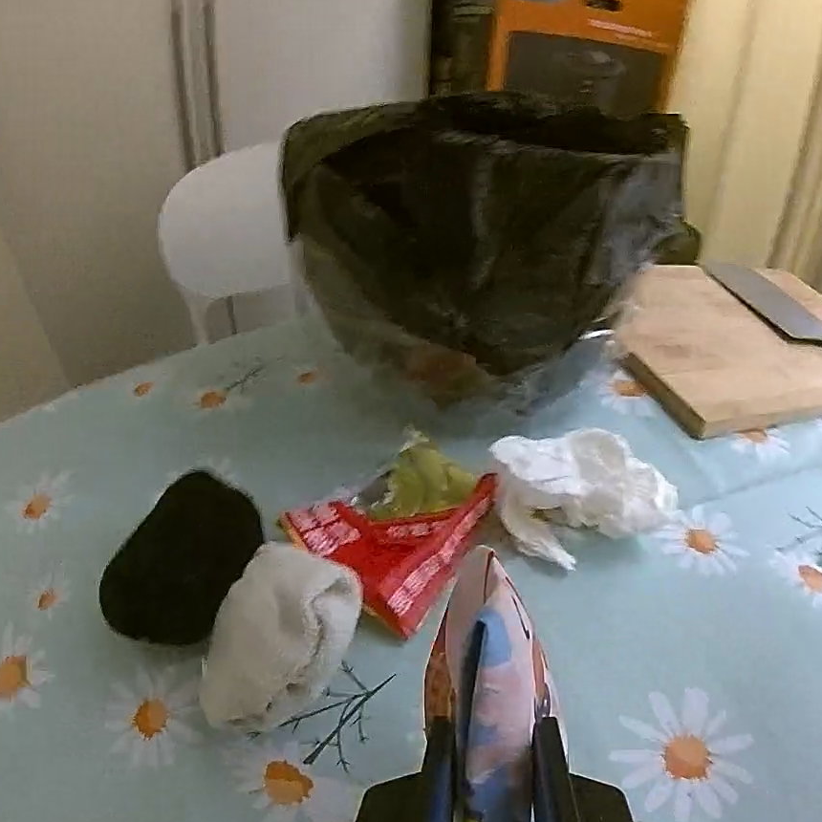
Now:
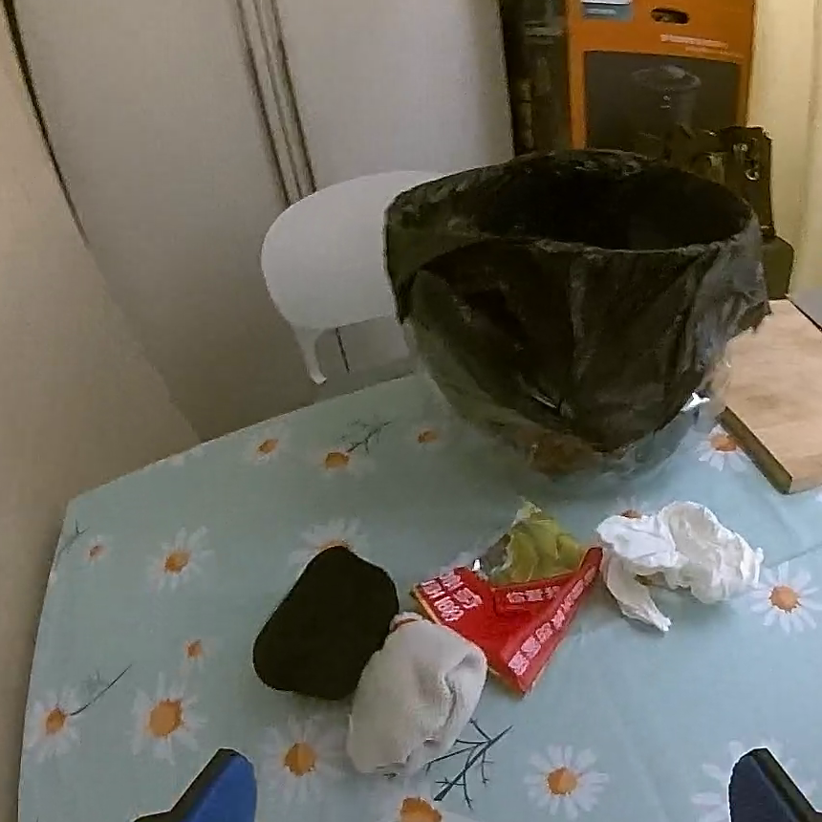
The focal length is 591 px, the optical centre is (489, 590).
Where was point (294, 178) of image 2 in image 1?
[202, 147]
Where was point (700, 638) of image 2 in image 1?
[608, 580]
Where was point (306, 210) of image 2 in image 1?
[210, 171]
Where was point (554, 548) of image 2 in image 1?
[443, 479]
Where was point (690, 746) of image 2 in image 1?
[604, 696]
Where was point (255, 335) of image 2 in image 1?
[148, 307]
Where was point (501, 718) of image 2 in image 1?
[380, 666]
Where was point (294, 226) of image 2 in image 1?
[196, 185]
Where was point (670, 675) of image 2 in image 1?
[576, 618]
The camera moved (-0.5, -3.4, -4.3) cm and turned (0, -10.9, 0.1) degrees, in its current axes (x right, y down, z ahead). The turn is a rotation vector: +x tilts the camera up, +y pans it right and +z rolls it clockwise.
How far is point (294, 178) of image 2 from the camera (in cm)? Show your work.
In image 1: (202, 147)
Lens distortion: too large to triangulate
Estimated depth: about 99.8 cm
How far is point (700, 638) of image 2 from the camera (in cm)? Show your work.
In image 1: (608, 580)
Lens distortion: too large to triangulate
Estimated depth: about 32.8 cm
